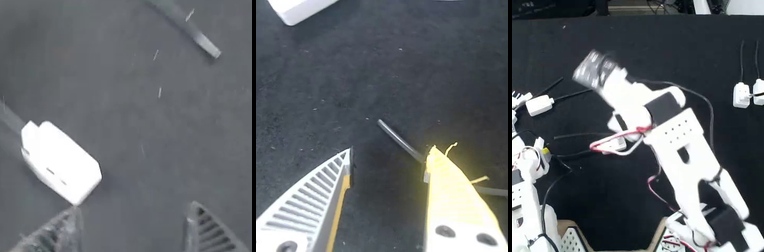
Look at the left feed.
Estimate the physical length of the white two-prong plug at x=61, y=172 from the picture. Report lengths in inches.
I'd guess 2.5 inches.
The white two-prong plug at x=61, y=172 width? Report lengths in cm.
It measures about 3.5 centimeters.
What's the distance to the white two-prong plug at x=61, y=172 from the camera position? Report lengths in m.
I'd estimate 0.229 meters.
